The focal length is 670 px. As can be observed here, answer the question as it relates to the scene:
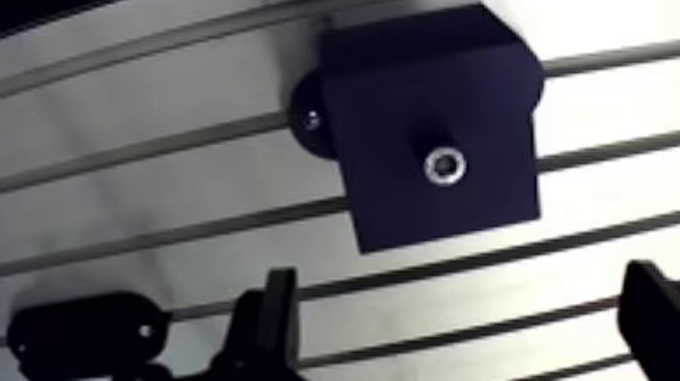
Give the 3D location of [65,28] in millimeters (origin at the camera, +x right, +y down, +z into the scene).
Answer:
(-127, -75, 286)

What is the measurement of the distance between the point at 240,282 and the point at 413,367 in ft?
0.383

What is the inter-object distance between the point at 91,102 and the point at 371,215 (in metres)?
0.148

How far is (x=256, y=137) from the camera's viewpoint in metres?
0.316

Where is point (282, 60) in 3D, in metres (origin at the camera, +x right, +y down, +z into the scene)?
(-0.026, -0.059, 0.298)

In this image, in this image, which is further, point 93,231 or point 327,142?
point 93,231

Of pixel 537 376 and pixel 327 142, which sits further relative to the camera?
pixel 537 376

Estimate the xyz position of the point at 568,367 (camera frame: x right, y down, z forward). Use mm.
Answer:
(143, 111, 393)

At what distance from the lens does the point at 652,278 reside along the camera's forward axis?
14.9cm

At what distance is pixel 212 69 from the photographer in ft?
0.981

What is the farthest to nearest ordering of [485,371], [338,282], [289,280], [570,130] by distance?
[485,371]
[338,282]
[570,130]
[289,280]

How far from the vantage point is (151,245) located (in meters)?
0.346

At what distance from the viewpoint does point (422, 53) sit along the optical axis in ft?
0.773

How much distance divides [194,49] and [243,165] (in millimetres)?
62

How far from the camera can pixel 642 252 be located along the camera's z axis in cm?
35.5

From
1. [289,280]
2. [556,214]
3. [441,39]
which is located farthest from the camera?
[556,214]

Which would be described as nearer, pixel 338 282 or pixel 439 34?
pixel 439 34

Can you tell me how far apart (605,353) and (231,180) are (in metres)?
0.252

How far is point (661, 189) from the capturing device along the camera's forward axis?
33.6cm

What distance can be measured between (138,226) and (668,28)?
0.934ft

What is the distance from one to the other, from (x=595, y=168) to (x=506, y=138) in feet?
0.361

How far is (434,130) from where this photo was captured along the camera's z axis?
24.1 centimetres

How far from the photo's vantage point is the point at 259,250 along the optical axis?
0.346m
